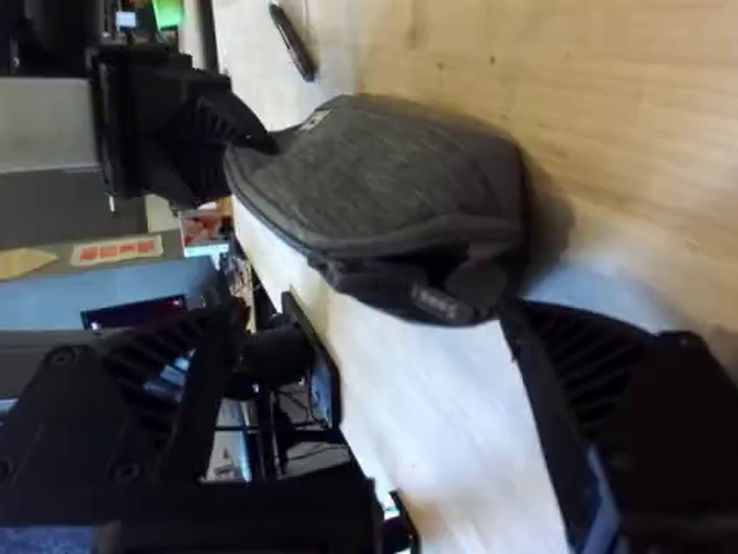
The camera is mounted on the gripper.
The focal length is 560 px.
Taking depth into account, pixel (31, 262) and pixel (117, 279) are 554 mm apart.
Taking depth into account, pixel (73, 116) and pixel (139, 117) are 45 mm apart.
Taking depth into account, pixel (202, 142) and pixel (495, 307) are 234 mm apart.
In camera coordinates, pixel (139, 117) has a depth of 373 mm.
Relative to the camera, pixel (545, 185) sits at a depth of 218 mm.
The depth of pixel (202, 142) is 366 mm.
